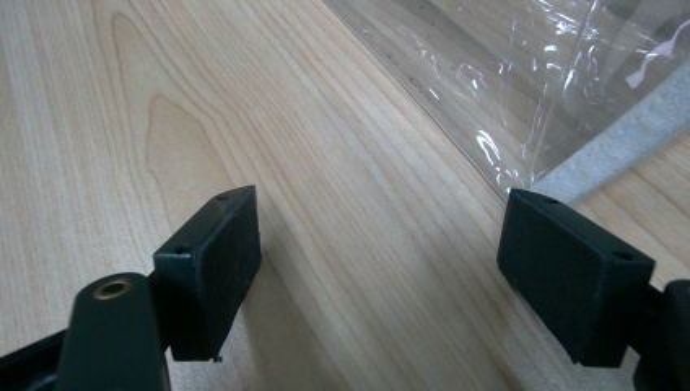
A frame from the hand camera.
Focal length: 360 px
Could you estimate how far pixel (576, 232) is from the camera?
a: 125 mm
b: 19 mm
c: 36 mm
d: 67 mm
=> d
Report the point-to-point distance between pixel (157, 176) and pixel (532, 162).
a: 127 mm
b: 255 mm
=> a
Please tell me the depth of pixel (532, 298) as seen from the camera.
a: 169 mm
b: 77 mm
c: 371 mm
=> b
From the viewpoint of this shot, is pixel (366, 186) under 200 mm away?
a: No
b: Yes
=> b
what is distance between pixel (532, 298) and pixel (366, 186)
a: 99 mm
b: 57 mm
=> b
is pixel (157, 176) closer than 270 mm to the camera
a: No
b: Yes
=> b
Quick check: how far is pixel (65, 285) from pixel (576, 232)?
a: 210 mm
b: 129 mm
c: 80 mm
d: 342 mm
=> b
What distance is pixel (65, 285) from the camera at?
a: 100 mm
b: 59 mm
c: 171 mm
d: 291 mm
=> a
